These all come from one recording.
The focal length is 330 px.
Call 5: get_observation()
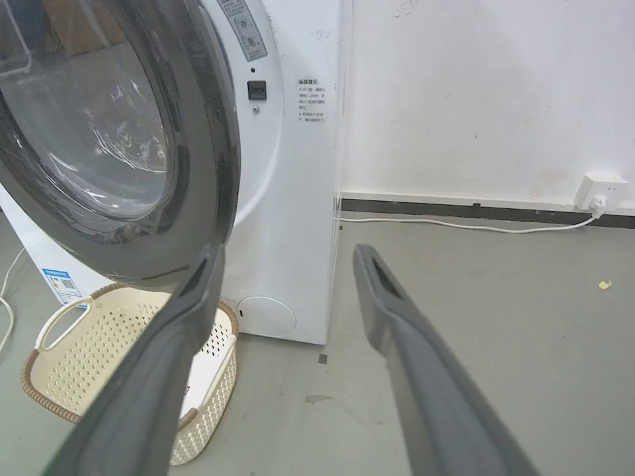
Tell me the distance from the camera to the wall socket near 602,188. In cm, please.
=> around 92.8 cm
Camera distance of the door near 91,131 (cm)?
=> around 46.5 cm
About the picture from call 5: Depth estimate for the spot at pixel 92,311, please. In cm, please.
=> around 54.6 cm
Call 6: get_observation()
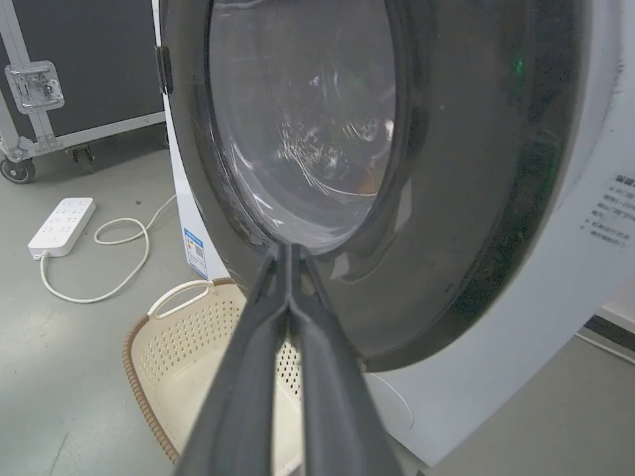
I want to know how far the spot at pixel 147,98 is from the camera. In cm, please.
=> around 108.9 cm
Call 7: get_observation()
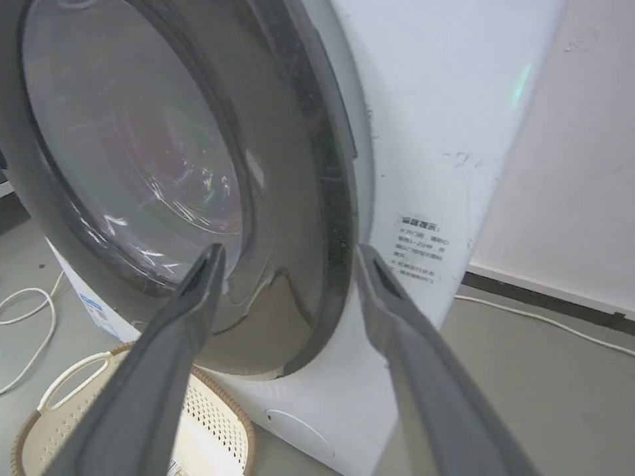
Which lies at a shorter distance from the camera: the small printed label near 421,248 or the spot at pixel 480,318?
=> the small printed label near 421,248
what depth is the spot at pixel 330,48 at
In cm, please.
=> around 15.4 cm
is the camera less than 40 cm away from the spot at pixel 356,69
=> yes
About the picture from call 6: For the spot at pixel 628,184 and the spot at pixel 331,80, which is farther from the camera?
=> the spot at pixel 331,80
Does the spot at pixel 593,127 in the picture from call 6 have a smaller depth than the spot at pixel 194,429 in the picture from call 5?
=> yes
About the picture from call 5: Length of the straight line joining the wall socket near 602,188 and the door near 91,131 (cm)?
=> around 121.1 cm
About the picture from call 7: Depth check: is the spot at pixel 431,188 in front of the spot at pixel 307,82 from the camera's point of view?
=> no
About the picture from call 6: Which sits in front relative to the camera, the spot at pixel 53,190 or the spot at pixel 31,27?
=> the spot at pixel 31,27
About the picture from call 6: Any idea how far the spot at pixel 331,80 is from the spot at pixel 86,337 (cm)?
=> around 64.8 cm
